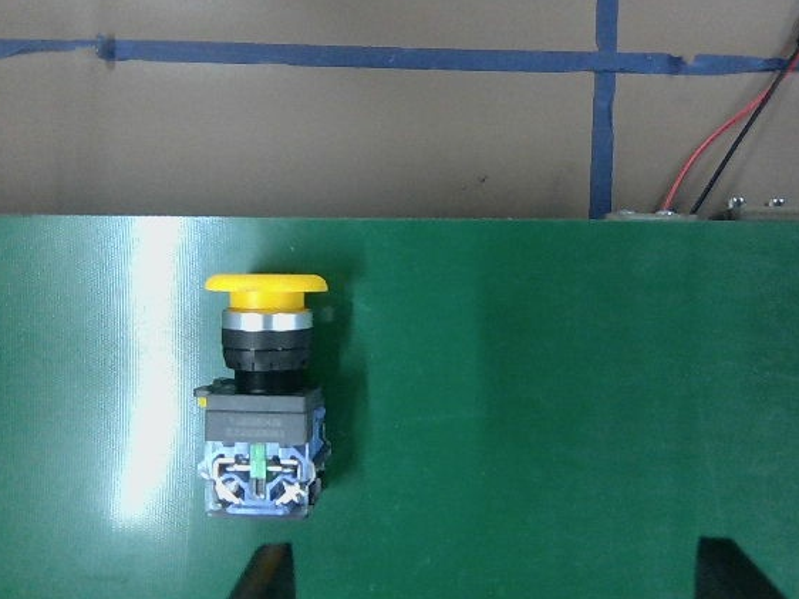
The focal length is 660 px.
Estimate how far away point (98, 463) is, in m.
0.240
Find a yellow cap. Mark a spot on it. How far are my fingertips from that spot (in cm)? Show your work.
Where the fingertips would meet: pixel (491, 557), depth ≈ 16.0 cm
Yellow cap: pixel (255, 292), depth ≈ 21.8 cm
Forward = object depth − fingertip depth = 21.8 − 16.0 = 5.8 cm
Right of the fingertips ≈ -7.4 cm
Down from the fingertips ≈ -6.7 cm
Distance = √(forward² + right² + down²) = √(5.8² + (-7.4)² + (-6.7)²) = 11.5 cm
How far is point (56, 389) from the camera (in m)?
0.242
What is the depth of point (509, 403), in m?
0.237
